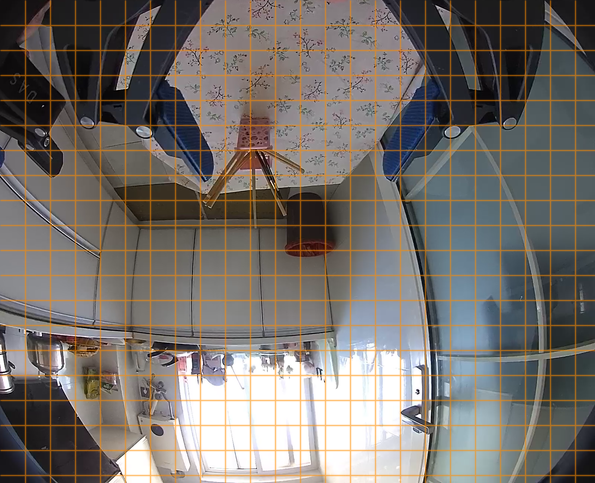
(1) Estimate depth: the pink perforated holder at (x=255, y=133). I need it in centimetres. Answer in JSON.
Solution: {"answer_cm": 44}
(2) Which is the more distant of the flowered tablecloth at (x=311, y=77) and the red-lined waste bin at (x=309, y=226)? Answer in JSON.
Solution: {"answer": "red-lined waste bin"}
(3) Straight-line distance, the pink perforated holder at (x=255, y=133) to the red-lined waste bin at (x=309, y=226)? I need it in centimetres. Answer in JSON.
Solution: {"answer_cm": 74}
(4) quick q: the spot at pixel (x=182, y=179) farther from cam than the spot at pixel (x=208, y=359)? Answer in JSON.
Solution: {"answer": false}
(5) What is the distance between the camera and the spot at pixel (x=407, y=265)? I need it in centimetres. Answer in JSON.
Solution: {"answer_cm": 48}
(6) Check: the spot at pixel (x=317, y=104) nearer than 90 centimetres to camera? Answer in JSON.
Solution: {"answer": true}
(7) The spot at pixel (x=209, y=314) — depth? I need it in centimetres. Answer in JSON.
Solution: {"answer_cm": 115}
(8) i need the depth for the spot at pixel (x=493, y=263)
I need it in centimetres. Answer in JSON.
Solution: {"answer_cm": 26}
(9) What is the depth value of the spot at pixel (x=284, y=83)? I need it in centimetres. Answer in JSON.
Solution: {"answer_cm": 38}
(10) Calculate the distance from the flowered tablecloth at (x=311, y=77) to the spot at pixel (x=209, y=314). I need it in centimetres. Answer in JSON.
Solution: {"answer_cm": 118}
